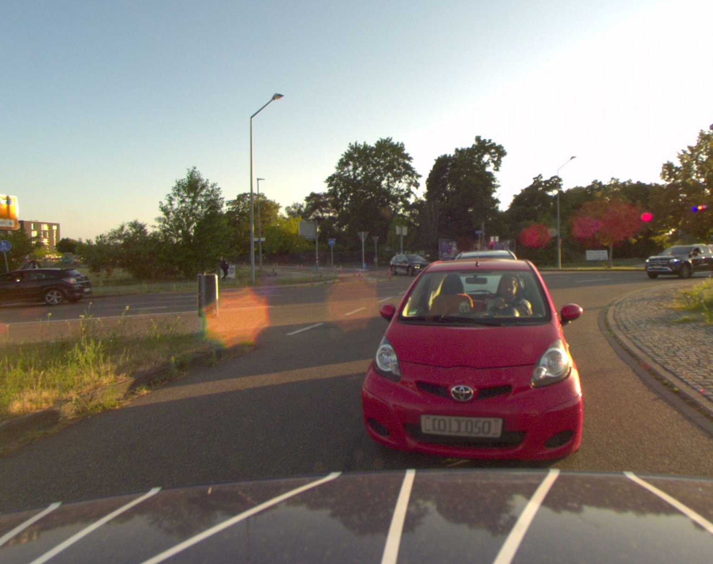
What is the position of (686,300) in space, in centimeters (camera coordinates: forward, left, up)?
(1106, -945, -54)

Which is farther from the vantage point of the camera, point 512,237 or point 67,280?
point 512,237

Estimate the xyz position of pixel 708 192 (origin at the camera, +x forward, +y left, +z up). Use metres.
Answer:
(36.82, -34.32, 8.62)

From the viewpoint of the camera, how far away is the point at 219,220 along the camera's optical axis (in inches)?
1213

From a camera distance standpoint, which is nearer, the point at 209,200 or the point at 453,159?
the point at 209,200

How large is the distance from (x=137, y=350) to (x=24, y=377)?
5.50 ft

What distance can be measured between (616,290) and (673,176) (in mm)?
33554

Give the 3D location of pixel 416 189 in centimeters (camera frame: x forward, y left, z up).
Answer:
(6582, -989, 1457)

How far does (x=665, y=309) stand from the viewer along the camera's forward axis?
9762 mm

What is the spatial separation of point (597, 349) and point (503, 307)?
3372 mm

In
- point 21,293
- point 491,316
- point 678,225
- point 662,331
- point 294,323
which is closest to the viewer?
point 491,316

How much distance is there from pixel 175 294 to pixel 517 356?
20850 millimetres

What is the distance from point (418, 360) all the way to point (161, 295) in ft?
67.0

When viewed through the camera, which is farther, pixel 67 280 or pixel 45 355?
pixel 67 280

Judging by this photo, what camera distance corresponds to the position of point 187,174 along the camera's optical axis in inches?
1193

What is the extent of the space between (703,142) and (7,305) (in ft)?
169

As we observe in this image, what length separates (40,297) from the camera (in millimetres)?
17429

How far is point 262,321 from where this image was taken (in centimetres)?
1174

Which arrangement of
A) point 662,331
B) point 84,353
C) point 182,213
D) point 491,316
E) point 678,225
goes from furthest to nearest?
point 678,225 > point 182,213 > point 662,331 > point 84,353 > point 491,316

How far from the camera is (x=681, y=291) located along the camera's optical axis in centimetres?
1325

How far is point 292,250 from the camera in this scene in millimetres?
76701

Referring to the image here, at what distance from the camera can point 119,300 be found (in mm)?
19674

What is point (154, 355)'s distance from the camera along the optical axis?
689cm
